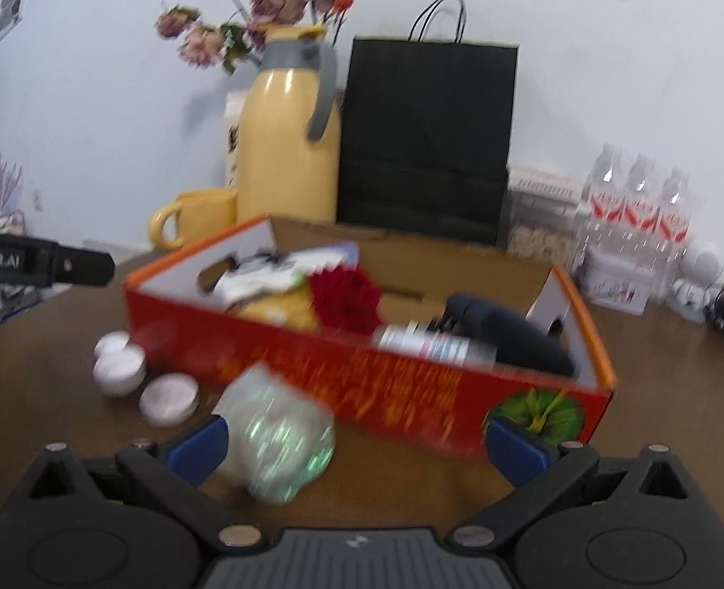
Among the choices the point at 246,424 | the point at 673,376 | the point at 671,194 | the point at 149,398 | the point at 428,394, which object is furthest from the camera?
the point at 671,194

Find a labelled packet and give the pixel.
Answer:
(432,348)

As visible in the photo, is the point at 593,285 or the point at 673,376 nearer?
the point at 673,376

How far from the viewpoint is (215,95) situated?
748 millimetres

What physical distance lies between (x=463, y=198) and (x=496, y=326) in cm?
34.9

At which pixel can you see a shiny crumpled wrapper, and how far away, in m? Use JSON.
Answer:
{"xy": [278, 436], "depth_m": 0.170}

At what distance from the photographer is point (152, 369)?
276mm

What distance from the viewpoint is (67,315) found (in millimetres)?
345

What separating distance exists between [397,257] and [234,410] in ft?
0.928

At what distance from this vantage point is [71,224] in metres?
1.103

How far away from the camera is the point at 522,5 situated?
0.484m

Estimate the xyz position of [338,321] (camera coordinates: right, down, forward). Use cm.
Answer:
(-1.5, 1.6, 24.8)

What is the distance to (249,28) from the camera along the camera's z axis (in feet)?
1.513

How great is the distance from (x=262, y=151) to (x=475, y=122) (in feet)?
0.931

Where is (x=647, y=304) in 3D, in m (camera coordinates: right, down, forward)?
(0.452, 0.006, 0.511)

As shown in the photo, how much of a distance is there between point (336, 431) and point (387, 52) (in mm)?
525

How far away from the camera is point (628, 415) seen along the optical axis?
26.7 centimetres

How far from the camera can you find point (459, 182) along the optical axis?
1.743 ft

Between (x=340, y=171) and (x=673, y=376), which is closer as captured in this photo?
(x=673, y=376)
